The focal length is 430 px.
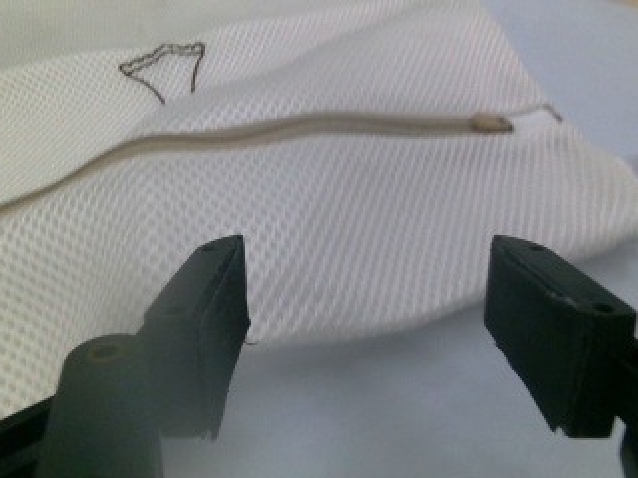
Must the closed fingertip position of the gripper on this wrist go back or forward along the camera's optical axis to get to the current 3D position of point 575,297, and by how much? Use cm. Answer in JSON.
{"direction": "back", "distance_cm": 4.1}

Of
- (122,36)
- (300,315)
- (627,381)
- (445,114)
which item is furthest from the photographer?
(122,36)

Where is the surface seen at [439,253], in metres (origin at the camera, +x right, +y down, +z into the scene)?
(0.046, 0.006, 0.163)

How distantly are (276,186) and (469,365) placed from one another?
0.327 feet

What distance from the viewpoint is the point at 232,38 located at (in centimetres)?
27.1

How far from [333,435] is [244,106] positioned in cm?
14.0

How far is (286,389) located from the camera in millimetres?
158

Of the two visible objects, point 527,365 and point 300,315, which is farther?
point 300,315

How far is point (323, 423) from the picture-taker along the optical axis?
0.494 ft

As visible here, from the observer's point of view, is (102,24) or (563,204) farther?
(102,24)

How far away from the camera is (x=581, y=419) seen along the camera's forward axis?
2.74 inches

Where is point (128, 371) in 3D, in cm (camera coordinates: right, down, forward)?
(-2.7, 1.9, 6.2)

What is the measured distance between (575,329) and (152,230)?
14.3 cm

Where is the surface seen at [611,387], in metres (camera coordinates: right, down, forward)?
(0.047, 0.024, 0.068)

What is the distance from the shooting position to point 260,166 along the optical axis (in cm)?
17.7

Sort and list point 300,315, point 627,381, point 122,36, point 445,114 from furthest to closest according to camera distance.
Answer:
1. point 122,36
2. point 445,114
3. point 300,315
4. point 627,381

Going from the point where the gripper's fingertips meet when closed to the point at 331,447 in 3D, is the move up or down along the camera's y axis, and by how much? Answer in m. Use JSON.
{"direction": "down", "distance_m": 0.064}

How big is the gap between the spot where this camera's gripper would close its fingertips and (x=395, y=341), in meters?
0.065

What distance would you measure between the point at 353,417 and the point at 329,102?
0.135m

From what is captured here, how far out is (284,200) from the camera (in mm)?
167

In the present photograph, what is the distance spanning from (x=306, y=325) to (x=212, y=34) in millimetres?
218

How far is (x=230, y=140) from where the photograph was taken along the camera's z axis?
185mm

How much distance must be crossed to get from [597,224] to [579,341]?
12.2cm

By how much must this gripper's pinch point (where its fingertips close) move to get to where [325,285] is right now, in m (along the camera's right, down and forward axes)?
(-0.009, 0.009, 0.035)

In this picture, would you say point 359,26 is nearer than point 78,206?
No

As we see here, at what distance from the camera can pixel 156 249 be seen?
16.2 cm

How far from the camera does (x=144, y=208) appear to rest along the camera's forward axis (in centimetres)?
16.9
